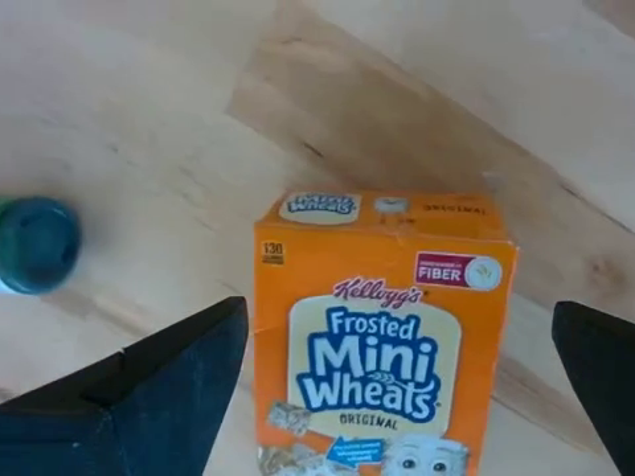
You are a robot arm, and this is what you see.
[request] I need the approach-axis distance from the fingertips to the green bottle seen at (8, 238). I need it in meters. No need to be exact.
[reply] 0.03
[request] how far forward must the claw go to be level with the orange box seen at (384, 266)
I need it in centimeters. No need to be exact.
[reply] 1
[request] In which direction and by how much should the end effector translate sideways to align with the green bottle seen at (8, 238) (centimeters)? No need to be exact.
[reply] 12 to the left
